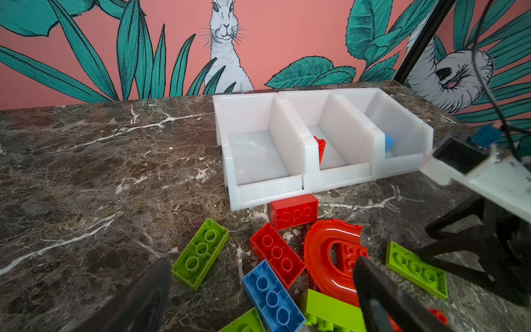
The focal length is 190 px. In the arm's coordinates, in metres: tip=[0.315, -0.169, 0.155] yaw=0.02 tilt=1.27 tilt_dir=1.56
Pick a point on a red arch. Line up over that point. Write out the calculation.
Red arch: pixel (330, 259)
Where the gripper would land: (244, 316)
Error right in the picture ≈ 0.108 m
Error up in the picture ≈ 0.056 m
Picture right, in the arm's axes = (cos(yaw), sin(yaw)) = (cos(0.02), sin(0.02)) = (1.000, 0.020)
Picture up, in the arm's axes = (-sin(yaw), cos(yaw)) = (-0.020, 1.000)
Move = error right * picture right + error up * picture up = 0.108 * (1.000, 0.020) + 0.056 * (-0.020, 1.000) = (0.107, 0.058) m
New position = tip + move = (0.315, -0.169) + (0.107, 0.058) = (0.422, -0.111) m
Length of the move = sqrt(0.107^2 + 0.058^2) = 0.122 m
Lined up before moving (within 0.02 m)? 0.122 >= 0.02, so no
